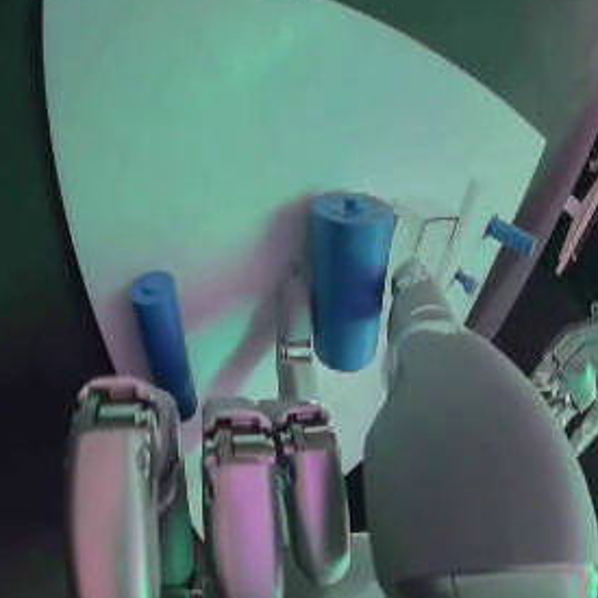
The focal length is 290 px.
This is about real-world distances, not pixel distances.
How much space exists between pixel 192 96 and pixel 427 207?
0.470 feet

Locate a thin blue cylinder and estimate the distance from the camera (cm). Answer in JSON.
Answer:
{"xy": [166, 340], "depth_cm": 8.9}

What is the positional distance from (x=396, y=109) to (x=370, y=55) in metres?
0.028

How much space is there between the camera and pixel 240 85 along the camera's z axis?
85 mm

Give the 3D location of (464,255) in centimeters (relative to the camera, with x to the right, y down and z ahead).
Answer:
(13.9, -3.4, 22.4)

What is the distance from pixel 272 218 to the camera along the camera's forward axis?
0.116m

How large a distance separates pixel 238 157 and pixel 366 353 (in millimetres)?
88

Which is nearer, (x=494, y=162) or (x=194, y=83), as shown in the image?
(x=194, y=83)

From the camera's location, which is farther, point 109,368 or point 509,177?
point 509,177

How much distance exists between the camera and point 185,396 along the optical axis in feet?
0.339

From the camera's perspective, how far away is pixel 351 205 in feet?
0.385

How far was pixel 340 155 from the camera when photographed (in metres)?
0.119

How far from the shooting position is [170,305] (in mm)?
87

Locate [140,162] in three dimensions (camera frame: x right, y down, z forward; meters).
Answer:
(-0.047, -0.033, 0.079)

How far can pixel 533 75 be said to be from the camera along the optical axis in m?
0.162

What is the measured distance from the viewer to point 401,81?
114mm

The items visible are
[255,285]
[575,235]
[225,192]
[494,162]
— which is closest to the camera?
[225,192]

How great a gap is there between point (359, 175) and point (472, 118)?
92 millimetres
